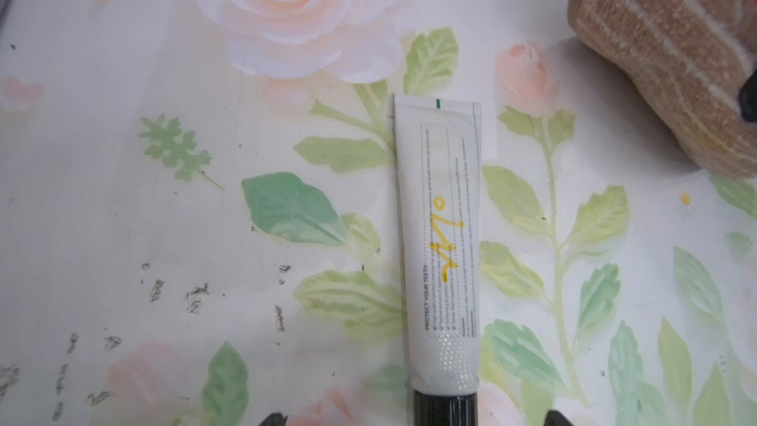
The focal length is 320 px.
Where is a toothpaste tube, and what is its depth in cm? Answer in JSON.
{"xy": [441, 173], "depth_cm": 16.1}
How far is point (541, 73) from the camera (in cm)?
19.2
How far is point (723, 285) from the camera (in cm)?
19.5
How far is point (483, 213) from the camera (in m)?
0.169
